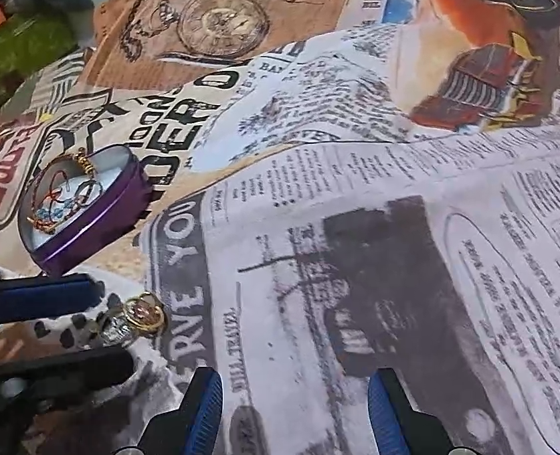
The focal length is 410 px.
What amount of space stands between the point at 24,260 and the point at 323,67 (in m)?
0.290

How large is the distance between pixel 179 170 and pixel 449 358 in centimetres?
21.8

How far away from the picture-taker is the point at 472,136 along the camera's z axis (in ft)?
0.823

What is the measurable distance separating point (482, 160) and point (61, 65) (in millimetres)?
1135

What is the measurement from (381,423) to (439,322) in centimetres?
8.2

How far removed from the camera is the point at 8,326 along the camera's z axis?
0.186m

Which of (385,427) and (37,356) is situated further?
(37,356)

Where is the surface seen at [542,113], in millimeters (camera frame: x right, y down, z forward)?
(240, -113, 318)

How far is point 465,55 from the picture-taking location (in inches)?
15.09

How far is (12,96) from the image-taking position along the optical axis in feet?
3.542

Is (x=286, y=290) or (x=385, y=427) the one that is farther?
(x=286, y=290)

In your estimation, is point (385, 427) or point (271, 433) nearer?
point (385, 427)

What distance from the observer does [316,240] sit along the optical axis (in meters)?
0.200

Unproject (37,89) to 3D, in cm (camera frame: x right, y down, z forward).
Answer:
(-68.3, -41.2, 98.2)

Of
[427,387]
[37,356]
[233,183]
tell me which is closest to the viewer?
[427,387]

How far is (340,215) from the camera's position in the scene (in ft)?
0.668

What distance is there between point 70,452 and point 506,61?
0.507m

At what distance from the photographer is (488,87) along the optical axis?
34.6cm

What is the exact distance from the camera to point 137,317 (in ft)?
0.580

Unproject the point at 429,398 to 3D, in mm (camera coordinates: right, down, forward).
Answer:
(57, 63, 139)

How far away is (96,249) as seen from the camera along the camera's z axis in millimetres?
251

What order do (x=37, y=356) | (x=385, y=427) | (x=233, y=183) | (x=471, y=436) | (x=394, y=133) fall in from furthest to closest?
(x=394, y=133) > (x=233, y=183) > (x=37, y=356) > (x=471, y=436) > (x=385, y=427)

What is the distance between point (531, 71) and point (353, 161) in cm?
31.6
